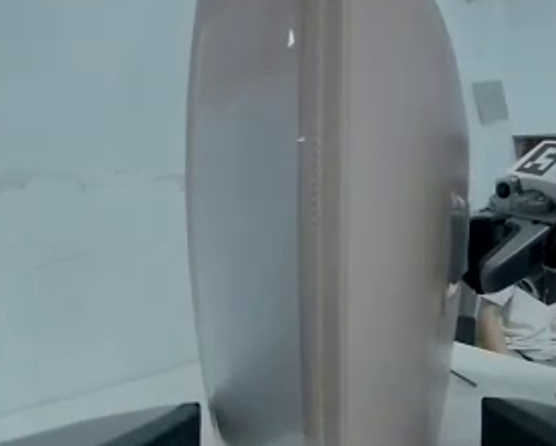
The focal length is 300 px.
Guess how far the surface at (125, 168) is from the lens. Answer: 41.8 cm
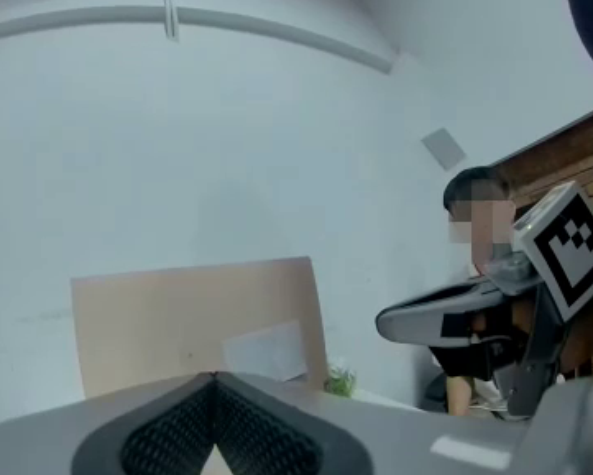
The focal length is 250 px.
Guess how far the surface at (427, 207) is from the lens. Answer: 117.9 cm
